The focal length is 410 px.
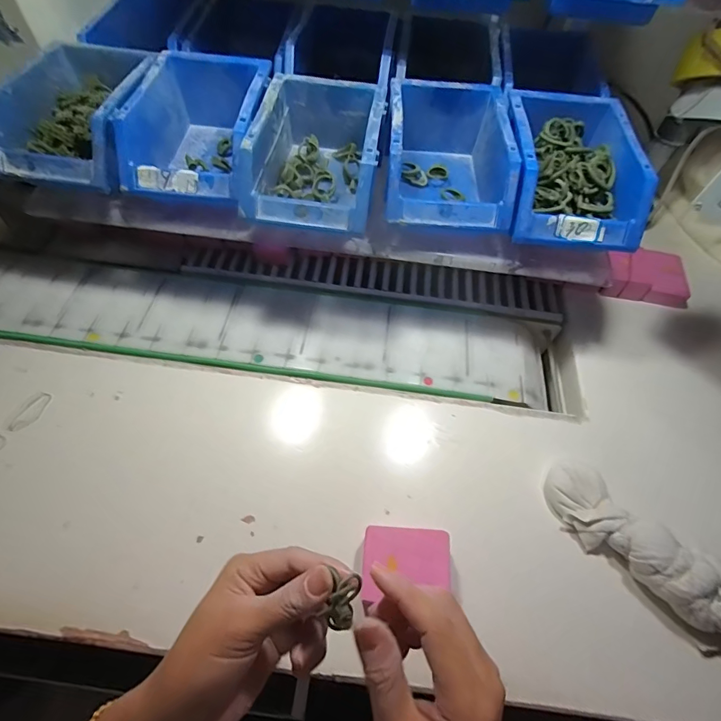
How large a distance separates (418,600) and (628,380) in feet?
1.298

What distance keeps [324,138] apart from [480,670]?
1.706 feet

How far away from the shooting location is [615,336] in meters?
0.514

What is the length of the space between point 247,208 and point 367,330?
7.32 inches

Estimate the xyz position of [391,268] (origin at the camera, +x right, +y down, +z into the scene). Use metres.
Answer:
(0.042, -0.125, 0.559)

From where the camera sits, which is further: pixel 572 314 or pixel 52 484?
pixel 572 314

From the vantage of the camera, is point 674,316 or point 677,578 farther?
point 674,316

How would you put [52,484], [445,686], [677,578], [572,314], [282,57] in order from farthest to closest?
1. [572,314]
2. [282,57]
3. [52,484]
4. [677,578]
5. [445,686]

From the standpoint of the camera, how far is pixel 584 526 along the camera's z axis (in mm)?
376

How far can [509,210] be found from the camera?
0.395 meters

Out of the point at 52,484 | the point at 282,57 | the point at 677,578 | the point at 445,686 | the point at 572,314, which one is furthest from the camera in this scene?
the point at 572,314

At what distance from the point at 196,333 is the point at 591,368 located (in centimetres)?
46.7

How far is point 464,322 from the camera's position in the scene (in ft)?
1.640

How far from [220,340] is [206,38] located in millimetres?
428

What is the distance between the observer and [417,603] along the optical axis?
0.226 meters

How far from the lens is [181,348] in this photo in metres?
0.460

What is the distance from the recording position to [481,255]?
0.426 m

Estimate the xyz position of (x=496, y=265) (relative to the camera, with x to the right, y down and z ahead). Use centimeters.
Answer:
(14.0, -9.8, 42.5)

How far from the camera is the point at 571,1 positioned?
39.3cm

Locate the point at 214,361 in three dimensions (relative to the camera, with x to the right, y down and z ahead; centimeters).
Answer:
(-16.2, 0.1, 45.6)

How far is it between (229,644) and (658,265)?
64.1cm

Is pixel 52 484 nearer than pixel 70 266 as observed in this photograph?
Yes

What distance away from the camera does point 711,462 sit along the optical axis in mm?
438
